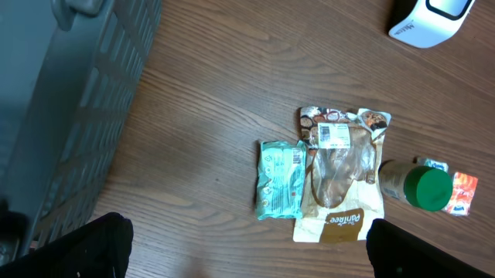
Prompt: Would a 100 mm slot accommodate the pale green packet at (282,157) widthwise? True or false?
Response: true

